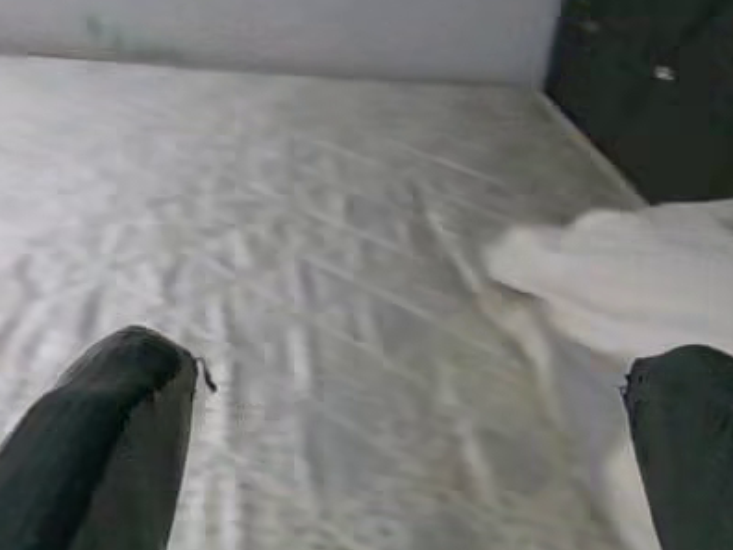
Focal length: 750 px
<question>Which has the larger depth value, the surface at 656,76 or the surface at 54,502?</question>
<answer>surface at 656,76</answer>
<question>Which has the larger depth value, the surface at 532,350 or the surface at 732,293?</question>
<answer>surface at 532,350</answer>
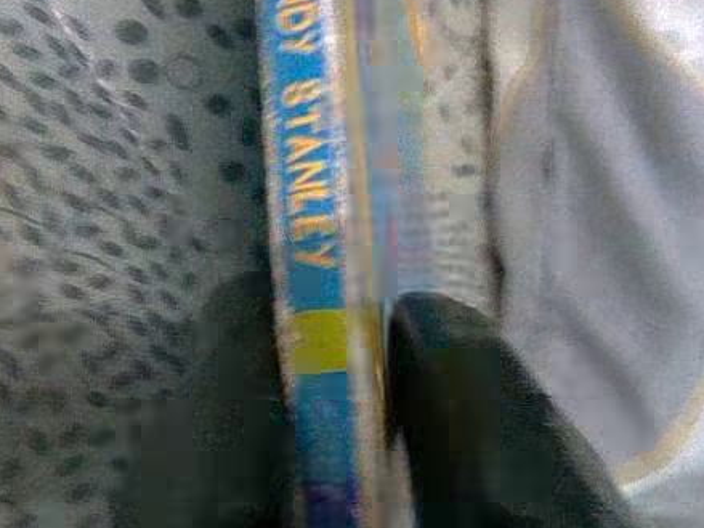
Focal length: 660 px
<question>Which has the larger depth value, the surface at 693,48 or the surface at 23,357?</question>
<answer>surface at 693,48</answer>
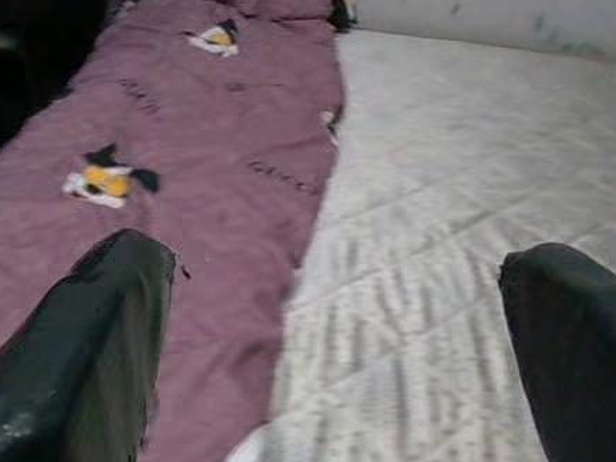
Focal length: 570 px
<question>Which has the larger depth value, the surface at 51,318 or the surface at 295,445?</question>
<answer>surface at 295,445</answer>
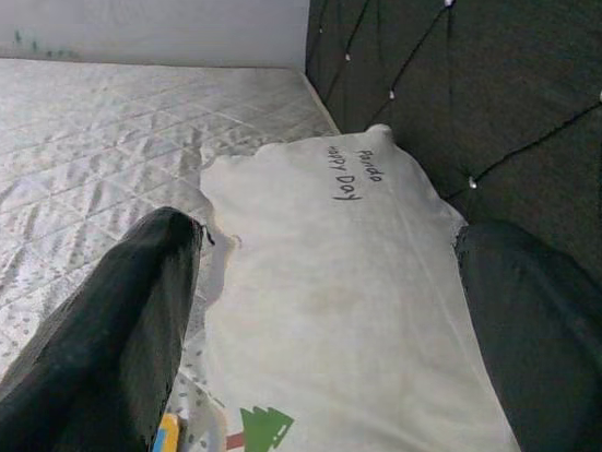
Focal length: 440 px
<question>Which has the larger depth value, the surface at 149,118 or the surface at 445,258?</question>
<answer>surface at 149,118</answer>
